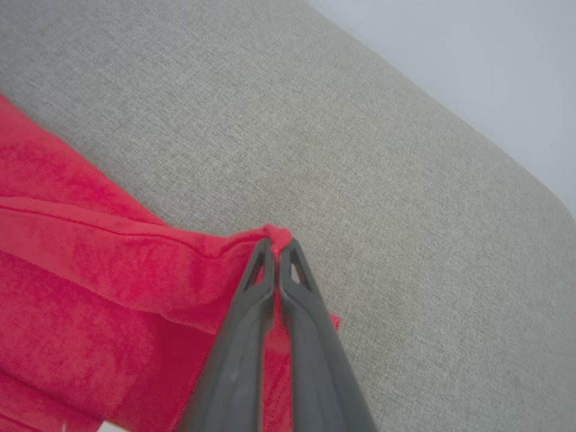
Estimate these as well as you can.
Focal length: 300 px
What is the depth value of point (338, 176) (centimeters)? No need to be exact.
21 cm
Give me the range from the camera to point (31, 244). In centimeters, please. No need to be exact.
13 cm
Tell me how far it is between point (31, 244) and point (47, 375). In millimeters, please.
58 mm
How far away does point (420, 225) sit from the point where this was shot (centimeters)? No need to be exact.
23 cm
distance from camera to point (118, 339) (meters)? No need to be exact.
0.13 m
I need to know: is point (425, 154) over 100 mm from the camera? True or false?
true
